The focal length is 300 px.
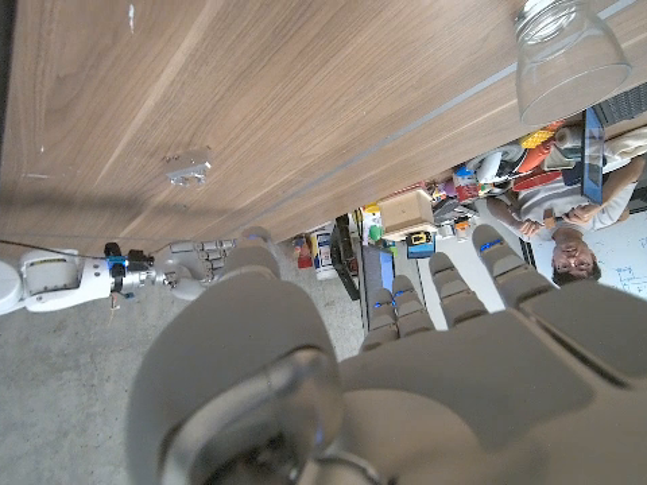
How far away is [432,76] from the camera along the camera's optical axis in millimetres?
441

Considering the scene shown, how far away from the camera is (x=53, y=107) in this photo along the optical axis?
41.7cm

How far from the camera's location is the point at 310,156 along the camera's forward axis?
0.65 meters

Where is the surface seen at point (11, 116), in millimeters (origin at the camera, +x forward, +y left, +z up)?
(426, 414, 153)

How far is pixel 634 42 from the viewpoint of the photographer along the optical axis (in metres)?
0.42

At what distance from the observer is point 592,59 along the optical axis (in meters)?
0.30

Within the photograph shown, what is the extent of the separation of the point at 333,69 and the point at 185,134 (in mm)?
266

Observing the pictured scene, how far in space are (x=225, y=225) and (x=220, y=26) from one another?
84.3 cm

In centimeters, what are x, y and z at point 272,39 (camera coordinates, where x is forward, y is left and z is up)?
(35.1, 5.6, 21.0)

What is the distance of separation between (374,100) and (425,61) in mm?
94

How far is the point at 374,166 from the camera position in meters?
0.75

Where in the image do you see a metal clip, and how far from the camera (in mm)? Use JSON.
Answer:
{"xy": [188, 169], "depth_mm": 637}

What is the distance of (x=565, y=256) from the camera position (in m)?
1.56

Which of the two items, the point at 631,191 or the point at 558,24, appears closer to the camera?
the point at 558,24

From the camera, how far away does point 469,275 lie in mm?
2228

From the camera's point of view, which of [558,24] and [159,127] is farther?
[159,127]

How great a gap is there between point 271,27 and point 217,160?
1.085 ft

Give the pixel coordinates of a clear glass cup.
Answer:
[569, 54]

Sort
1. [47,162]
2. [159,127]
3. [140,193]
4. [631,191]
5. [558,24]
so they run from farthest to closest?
[631,191] → [140,193] → [47,162] → [159,127] → [558,24]
